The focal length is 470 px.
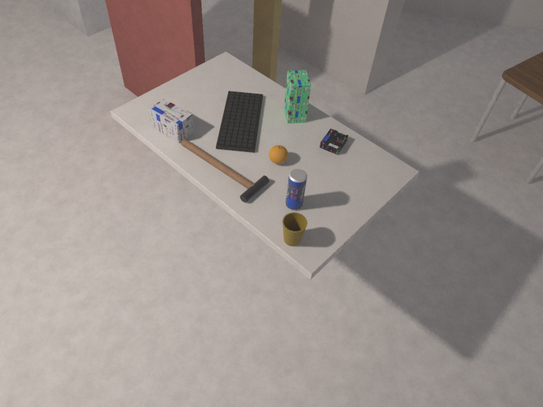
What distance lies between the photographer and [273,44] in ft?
8.32

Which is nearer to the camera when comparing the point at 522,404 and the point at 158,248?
the point at 522,404

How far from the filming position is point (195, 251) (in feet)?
7.03

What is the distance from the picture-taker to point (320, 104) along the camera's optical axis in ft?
9.37

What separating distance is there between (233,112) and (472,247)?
1.35 meters

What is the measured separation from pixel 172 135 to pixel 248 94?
344 millimetres

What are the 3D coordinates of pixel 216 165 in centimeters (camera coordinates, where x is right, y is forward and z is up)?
(-17.4, 149.9, 12.2)

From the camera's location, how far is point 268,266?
2.11 metres

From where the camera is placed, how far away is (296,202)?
139.4 cm

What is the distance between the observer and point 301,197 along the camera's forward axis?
4.539ft

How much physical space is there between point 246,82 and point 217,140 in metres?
0.36

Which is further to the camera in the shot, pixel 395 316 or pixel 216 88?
pixel 395 316

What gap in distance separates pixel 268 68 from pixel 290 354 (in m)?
1.58

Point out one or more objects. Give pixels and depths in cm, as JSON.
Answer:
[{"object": "can", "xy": [296, 188], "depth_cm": 134.6}, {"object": "box", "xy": [334, 141], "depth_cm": 159.2}, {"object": "cup", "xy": [294, 225], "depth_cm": 134.7}, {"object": "hammer", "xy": [229, 171], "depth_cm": 148.0}]

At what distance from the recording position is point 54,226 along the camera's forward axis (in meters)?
2.18

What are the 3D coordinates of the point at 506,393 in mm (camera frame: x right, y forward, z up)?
(904, 1812, -731)

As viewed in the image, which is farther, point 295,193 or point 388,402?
point 388,402

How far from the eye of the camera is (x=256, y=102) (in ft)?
5.63
